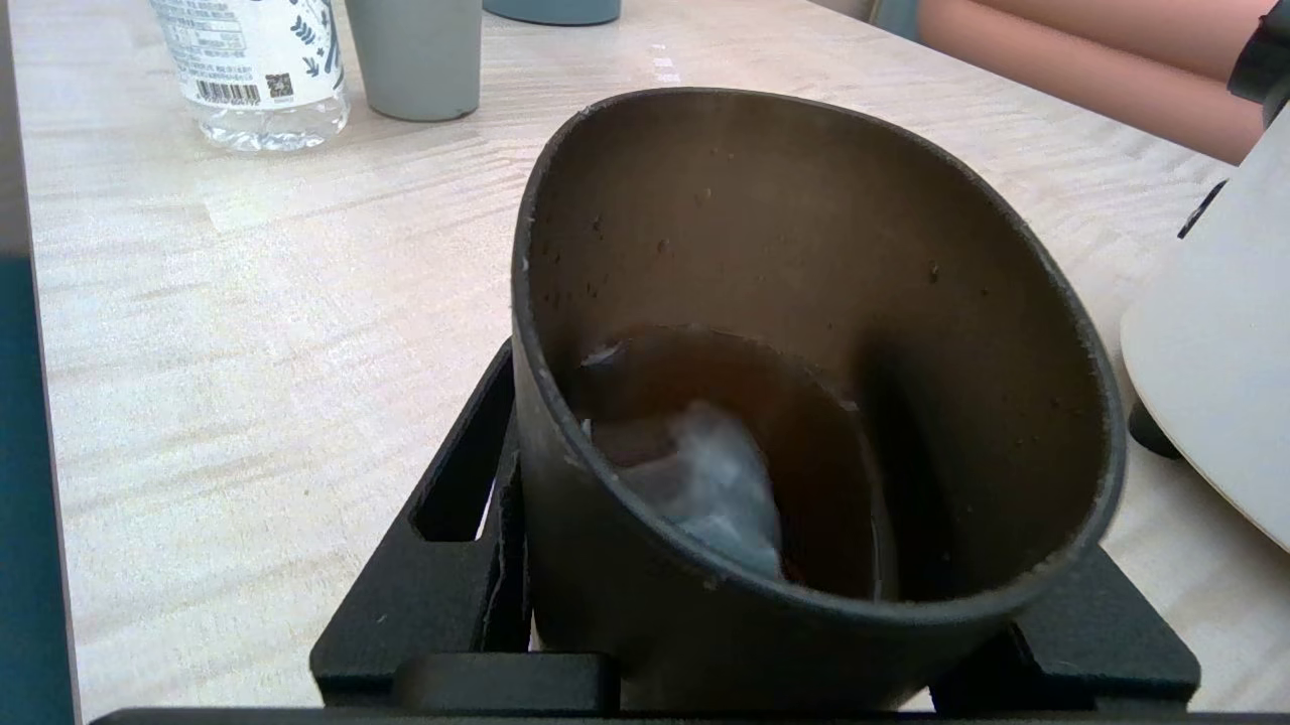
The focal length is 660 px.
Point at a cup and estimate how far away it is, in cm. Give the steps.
Pixel: (414, 33)
Edges: (359, 60), (479, 60)
Span in pixels = 479 - 359 = 120 px
True span ≈ 6.5 cm
Depth = focal length * true span / span in pixels = 660 * 6.5 / 120 = 35.8 cm
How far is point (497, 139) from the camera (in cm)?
36.8
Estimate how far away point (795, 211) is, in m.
0.114
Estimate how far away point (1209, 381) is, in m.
0.200
